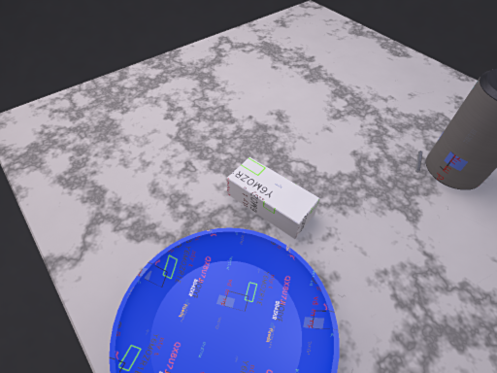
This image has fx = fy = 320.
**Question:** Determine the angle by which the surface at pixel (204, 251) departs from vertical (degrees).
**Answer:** about 55°

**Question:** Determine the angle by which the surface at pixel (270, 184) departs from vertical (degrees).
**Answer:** about 90°

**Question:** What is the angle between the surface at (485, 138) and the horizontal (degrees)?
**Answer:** about 90°

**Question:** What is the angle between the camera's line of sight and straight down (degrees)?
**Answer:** about 38°

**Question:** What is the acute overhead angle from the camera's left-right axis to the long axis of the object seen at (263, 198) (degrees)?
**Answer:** about 38°

